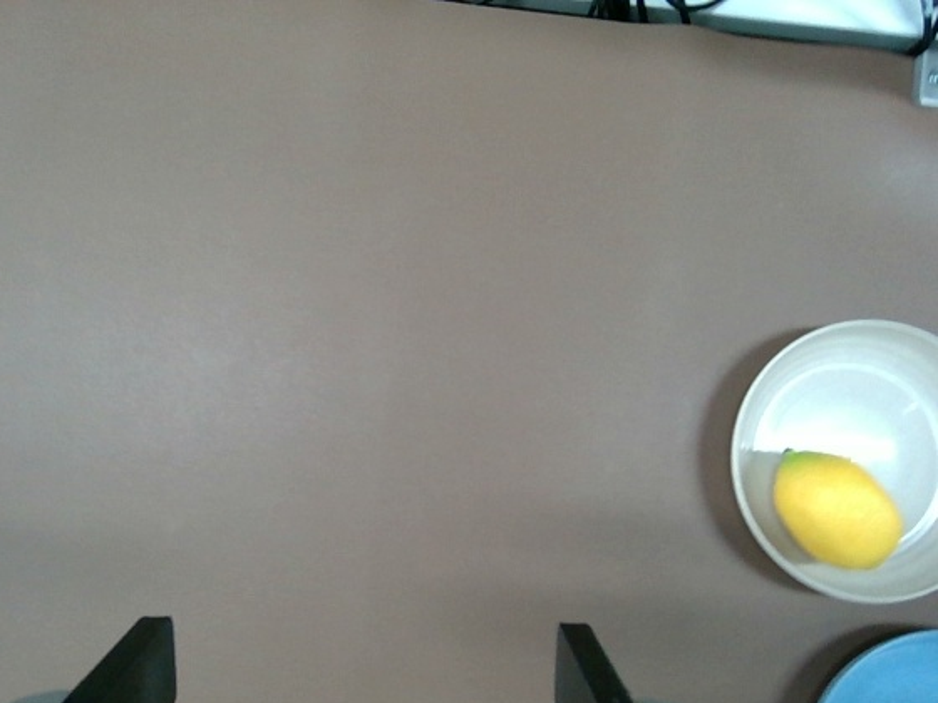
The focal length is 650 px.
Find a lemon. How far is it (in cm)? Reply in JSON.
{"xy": [834, 509], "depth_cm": 42.5}
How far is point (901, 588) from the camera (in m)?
0.454
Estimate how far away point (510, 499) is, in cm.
47.5
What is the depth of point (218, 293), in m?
0.481
